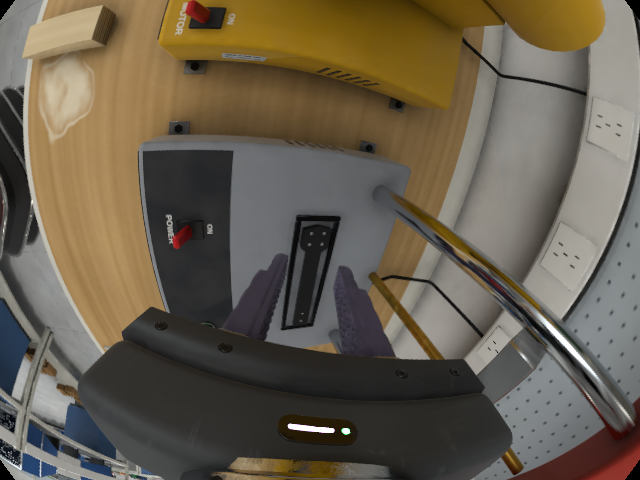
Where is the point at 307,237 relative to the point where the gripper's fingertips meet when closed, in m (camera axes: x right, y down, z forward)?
(-0.005, -0.031, 0.030)

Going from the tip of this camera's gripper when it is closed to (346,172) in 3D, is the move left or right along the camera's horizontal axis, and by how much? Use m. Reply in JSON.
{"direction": "right", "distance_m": 0.033}

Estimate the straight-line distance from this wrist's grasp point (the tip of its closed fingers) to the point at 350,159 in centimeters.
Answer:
11.3

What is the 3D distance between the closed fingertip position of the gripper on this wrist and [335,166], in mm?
101

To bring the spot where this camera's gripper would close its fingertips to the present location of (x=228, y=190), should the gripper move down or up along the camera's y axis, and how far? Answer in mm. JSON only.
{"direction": "up", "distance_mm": 72}

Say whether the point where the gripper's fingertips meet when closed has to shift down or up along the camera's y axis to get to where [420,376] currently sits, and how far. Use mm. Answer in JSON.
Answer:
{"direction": "down", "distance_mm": 18}

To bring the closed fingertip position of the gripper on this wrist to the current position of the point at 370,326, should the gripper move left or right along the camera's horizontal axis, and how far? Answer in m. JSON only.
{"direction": "right", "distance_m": 0.034}

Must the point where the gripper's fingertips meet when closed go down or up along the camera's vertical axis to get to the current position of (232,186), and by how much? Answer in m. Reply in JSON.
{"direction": "up", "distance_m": 0.075}

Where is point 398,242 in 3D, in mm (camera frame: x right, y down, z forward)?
(140, 4, 400)

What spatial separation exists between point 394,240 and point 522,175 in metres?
0.270

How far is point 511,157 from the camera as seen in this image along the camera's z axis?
0.303 metres

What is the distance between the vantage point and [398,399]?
0.187ft

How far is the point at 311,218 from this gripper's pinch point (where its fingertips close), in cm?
5.5

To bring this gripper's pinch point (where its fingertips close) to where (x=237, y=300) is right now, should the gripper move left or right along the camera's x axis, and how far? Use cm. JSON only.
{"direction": "left", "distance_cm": 8.8}

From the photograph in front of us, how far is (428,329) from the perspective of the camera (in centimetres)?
50.3

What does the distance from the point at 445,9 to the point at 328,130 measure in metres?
0.201

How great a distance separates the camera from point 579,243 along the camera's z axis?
16.6 centimetres

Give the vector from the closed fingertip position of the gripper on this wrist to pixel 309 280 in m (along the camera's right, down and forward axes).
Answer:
(-0.004, 0.018, 0.061)

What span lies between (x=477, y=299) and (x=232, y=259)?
444 millimetres

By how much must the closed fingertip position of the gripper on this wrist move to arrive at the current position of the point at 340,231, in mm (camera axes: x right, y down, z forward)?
(30, -38, 48)
